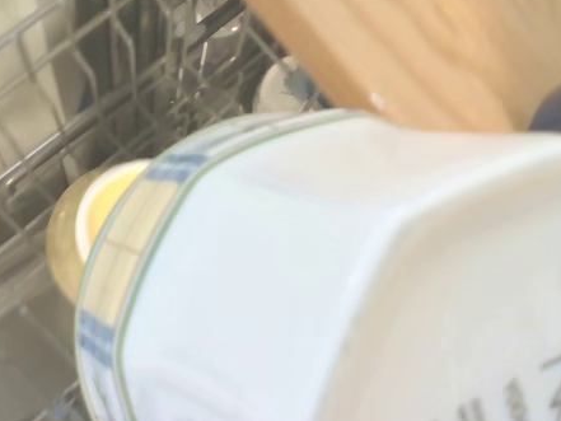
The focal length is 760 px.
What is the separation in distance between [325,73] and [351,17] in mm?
24

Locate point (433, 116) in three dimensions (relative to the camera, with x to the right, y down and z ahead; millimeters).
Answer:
(59, -37, 300)

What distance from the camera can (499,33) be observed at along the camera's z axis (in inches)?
12.44

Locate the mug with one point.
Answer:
[387,338]

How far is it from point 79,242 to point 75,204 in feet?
0.130

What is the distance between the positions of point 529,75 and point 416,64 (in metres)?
0.048

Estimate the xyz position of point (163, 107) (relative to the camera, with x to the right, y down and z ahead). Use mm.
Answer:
(-94, -83, 618)

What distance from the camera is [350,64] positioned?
29.8cm

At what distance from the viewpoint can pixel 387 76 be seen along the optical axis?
30.0 centimetres

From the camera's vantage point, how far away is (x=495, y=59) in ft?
1.026

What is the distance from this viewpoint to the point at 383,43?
0.303 metres

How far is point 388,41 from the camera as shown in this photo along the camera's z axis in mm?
304

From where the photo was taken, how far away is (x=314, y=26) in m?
0.299

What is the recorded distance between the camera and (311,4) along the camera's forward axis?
30.0 cm
